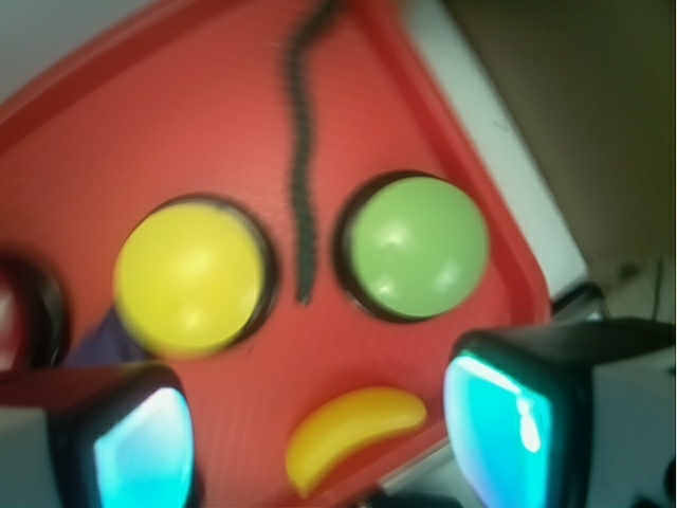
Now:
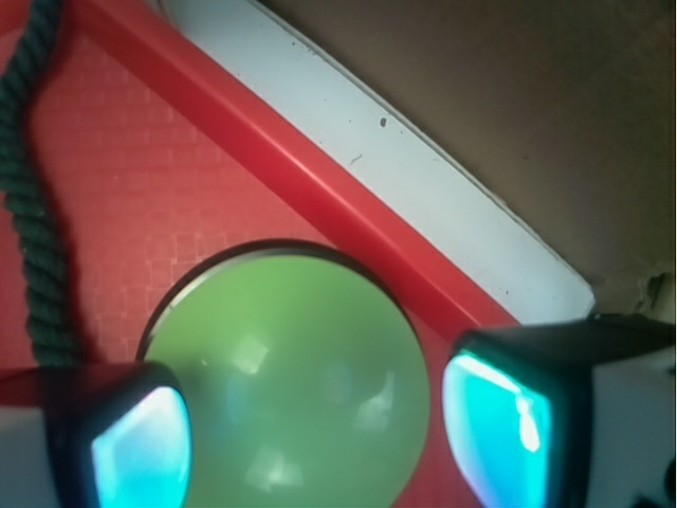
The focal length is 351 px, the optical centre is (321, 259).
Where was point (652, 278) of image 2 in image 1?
[621, 265]
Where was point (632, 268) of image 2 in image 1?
[612, 257]
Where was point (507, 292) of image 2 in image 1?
[535, 248]
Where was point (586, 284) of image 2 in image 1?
[584, 262]
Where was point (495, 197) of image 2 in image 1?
[549, 192]
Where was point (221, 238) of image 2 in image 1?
[393, 163]
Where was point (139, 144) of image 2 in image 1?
[363, 95]
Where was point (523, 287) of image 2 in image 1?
[545, 249]
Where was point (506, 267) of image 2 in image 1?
[540, 234]
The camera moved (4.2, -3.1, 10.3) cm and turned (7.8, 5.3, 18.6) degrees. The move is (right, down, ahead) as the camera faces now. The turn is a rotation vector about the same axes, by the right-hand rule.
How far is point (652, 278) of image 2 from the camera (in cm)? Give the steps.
In image 1: (621, 265)
Lens distortion: too large to triangulate
Depth by eye ≈ 11.6 cm
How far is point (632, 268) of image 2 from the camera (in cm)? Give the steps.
In image 1: (612, 257)
Lens distortion: too large to triangulate
Depth by eye ≈ 11.9 cm
